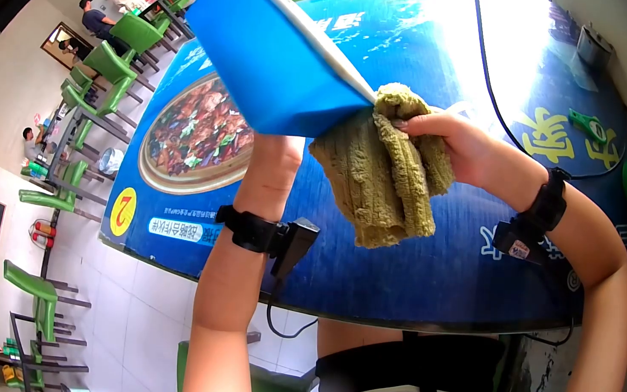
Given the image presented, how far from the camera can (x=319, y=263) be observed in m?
0.316

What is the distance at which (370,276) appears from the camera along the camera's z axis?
0.950 feet

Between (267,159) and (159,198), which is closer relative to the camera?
(267,159)

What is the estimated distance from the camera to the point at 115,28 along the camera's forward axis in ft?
5.517

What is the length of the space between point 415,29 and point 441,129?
0.351 metres

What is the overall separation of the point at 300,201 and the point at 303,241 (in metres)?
0.079

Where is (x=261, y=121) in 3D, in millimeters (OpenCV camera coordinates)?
(-33, -48, 161)

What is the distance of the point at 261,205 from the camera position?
10.52 inches

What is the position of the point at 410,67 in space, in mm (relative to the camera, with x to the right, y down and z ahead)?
(164, -211, 377)

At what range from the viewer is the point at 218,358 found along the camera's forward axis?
0.240m

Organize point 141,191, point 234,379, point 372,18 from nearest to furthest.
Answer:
point 234,379 < point 372,18 < point 141,191

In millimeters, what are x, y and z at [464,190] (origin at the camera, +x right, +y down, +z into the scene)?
(186, -7, 285)

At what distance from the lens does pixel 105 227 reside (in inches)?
20.50

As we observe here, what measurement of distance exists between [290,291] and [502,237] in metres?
0.256

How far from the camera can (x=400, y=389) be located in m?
0.337

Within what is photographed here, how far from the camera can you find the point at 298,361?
99.6 cm

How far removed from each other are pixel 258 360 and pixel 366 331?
0.833 meters

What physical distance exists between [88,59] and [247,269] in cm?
300.4

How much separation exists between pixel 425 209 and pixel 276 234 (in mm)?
163

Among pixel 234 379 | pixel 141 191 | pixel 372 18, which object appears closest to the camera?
pixel 234 379

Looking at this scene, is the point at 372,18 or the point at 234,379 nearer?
the point at 234,379

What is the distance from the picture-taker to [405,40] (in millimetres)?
405
